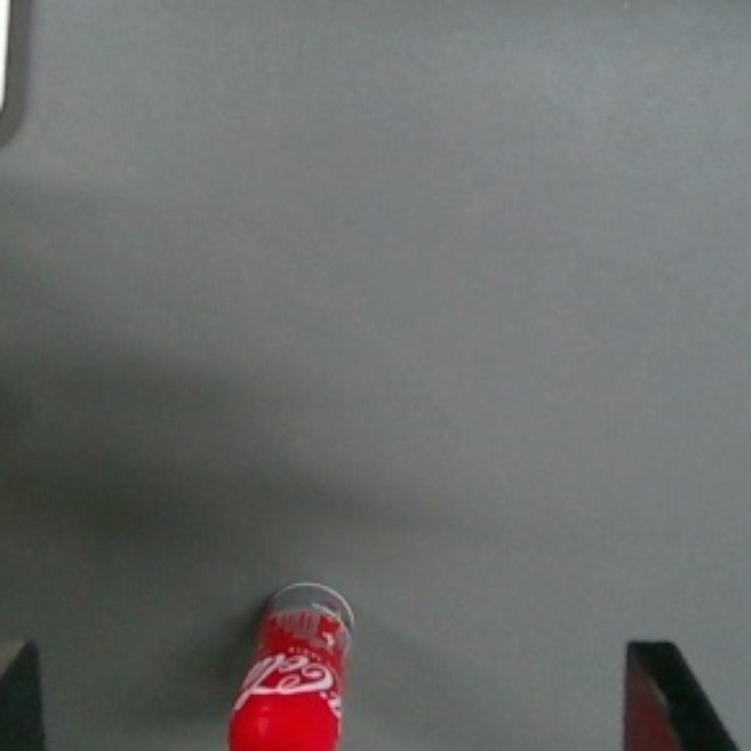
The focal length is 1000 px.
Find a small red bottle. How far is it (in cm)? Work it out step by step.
Pixel: (287, 705)
Endpoints: (230, 721), (340, 735)
Size in the image = √((340 - 230)² + (735 - 721)²) = 111 px
Real size ≈ 5.3 cm
Distance = focal length · real size / size in the image = 1000 · 5.3 / 111 = 47.7 cm
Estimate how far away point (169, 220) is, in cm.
54.7
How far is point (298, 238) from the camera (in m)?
0.547
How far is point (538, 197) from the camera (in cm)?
54.1
